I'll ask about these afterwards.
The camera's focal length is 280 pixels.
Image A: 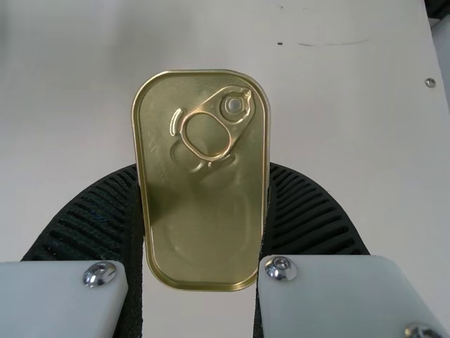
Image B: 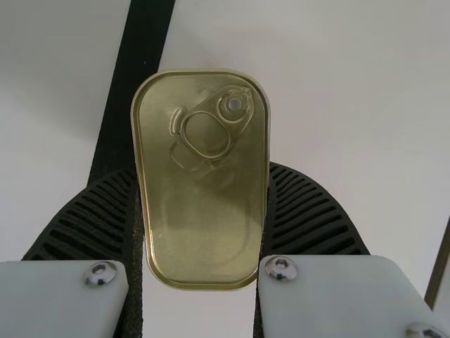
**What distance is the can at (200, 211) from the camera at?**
108 mm

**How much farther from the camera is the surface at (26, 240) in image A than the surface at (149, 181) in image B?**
161 mm

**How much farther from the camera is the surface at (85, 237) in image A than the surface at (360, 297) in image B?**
22 mm

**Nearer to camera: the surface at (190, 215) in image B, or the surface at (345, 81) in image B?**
the surface at (190, 215) in image B

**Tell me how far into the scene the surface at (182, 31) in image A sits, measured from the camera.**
355 mm

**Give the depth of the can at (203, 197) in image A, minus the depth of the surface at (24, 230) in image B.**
-56 mm

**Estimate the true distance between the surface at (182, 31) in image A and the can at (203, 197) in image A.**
316 mm

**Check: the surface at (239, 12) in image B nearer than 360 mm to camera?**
yes

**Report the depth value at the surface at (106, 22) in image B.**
159 mm

